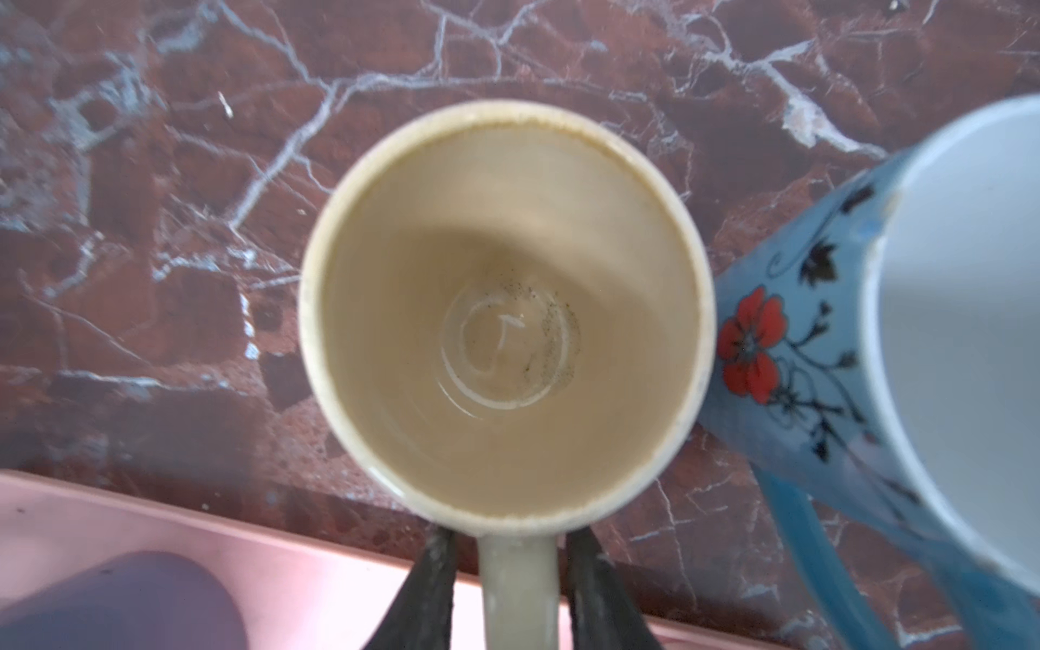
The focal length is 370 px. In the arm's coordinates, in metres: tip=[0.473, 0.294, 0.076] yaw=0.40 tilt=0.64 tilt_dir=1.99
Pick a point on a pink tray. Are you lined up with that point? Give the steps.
Pink tray: at (290, 578)
Spot straight below the gripper: (502, 537)
Error right in the picture: about -0.085 m
Error up in the picture: about -0.035 m
Picture right, in the arm's axes = (cos(yaw), sin(yaw)) = (cos(0.40), sin(0.40)) = (0.921, 0.389)
Picture up, in the arm's axes = (-sin(yaw), cos(yaw)) = (-0.389, 0.921)
Move = error right * picture right + error up * picture up = -0.085 * (0.921, 0.389) + (-0.035) * (-0.389, 0.921) = (-0.065, -0.065) m
New position = tip + move = (0.473, 0.294) + (-0.065, -0.065) = (0.408, 0.229) m
Distance to move = sqrt((-0.065)^2 + (-0.065)^2) = 0.092 m
Lined up (within 0.02 m)? 0.092 >= 0.02, so no
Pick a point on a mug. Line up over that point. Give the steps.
Mug: at (875, 380)
Spot straight below the gripper: (502, 537)
Error right in the picture: about 0.061 m
Error up in the picture: about 0.036 m
Picture right, in the arm's axes = (cos(yaw), sin(yaw)) = (cos(0.40), sin(0.40)) = (0.921, 0.389)
Picture up, in the arm's axes = (-sin(yaw), cos(yaw)) = (-0.389, 0.921)
Move = error right * picture right + error up * picture up = 0.061 * (0.921, 0.389) + 0.036 * (-0.389, 0.921) = (0.042, 0.057) m
New position = tip + move = (0.473, 0.294) + (0.042, 0.057) = (0.515, 0.351) m
Distance to move = sqrt(0.042^2 + 0.057^2) = 0.071 m
Lined up to begin with (within 0.02 m)? 0.071 >= 0.02, so no
